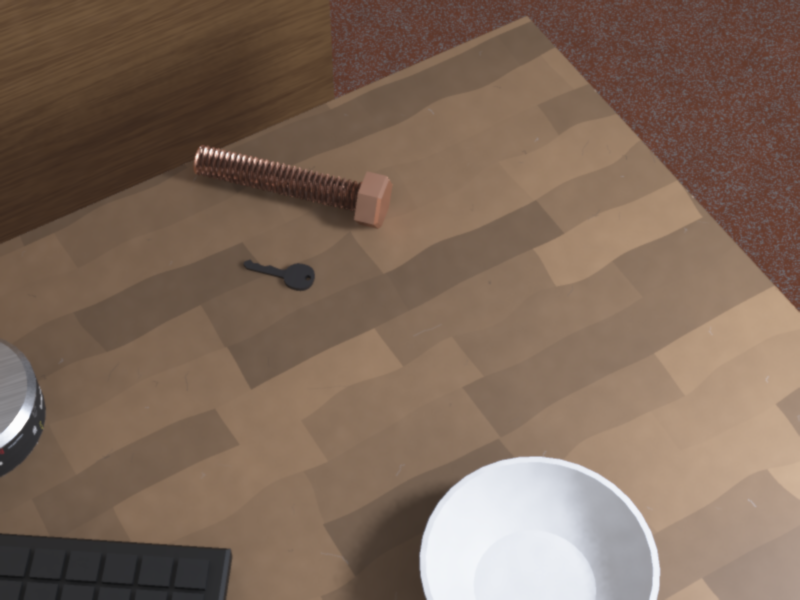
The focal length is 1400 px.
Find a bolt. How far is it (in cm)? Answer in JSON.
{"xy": [300, 183], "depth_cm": 87.1}
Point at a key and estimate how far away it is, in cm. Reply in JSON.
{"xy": [289, 274], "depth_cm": 85.4}
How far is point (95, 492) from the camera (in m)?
0.773
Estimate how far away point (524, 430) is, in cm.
79.6
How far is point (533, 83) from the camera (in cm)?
95.0
